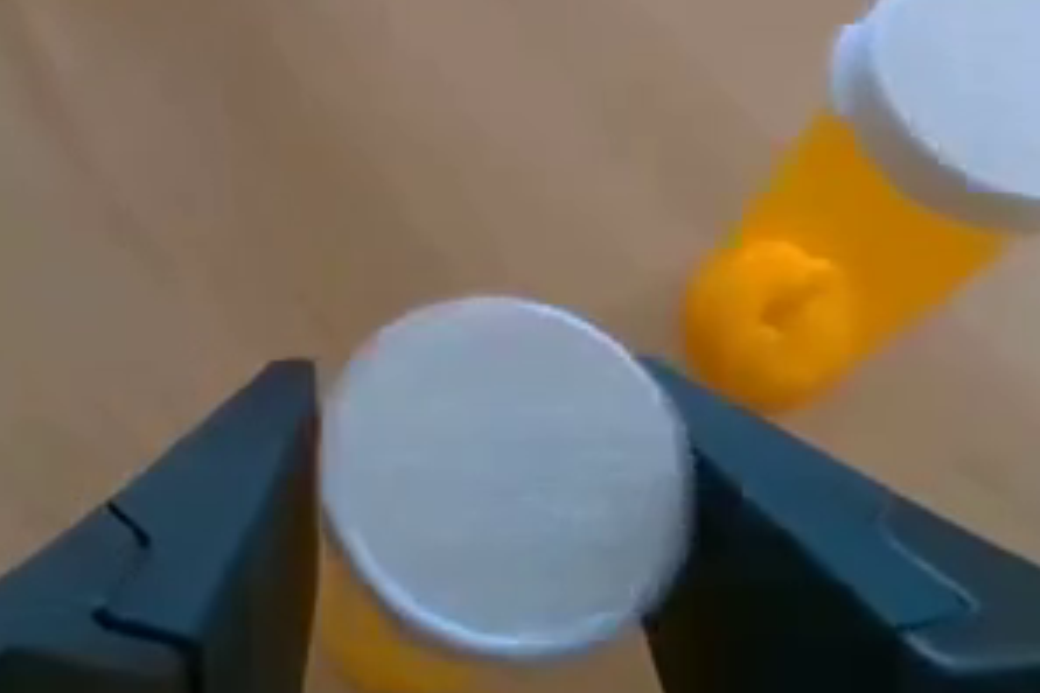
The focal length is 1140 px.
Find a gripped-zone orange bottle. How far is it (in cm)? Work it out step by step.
Pixel: (509, 467)
Edge pixels: (323, 502), (691, 502)
Apparent size = 691 - 323 = 368 px
True size ≈ 2.6 cm
Depth = focal length * true size / apparent size = 1140 * 2.6 / 368 = 8.1 cm
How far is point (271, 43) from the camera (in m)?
0.169
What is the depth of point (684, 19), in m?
0.177
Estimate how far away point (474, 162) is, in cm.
16.2
